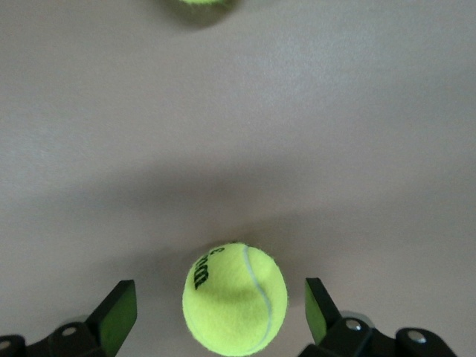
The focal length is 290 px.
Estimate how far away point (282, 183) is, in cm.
20.5
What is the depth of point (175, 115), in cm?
19.7
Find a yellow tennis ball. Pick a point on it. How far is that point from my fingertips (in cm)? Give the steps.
Where the fingertips would meet: at (220, 284), depth ≈ 16.4 cm
Yellow tennis ball: at (235, 293), depth ≈ 16.1 cm
Forward = object depth - fingertip depth = 16.1 - 16.4 = -0.3 cm
Right of the fingertips ≈ 0.8 cm
Down from the fingertips ≈ 0.4 cm
Straight-line distance = √(forward² + right² + down²) = √((-0.3)² + 0.8² + 0.4²) = 0.9 cm
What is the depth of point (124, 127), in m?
0.199
